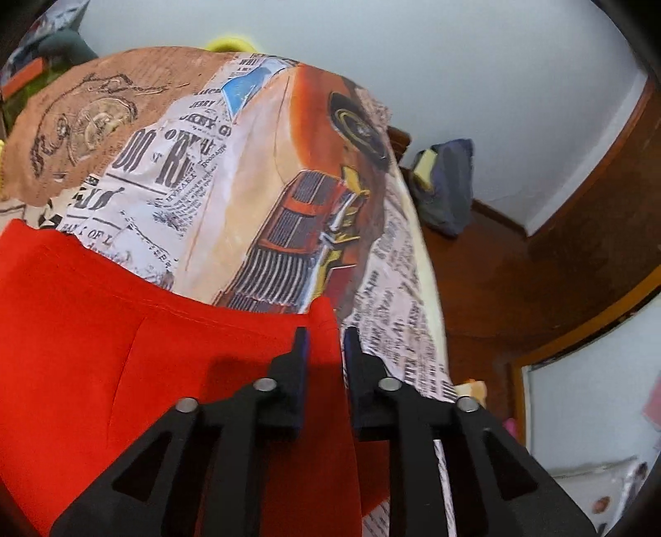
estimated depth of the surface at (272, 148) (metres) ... 0.260
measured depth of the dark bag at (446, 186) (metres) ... 1.009
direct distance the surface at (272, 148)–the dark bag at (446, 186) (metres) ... 1.005
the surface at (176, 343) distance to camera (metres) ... 0.111
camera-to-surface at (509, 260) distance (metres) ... 1.285
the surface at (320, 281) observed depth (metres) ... 0.224
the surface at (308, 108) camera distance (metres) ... 0.304
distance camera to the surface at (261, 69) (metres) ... 0.291
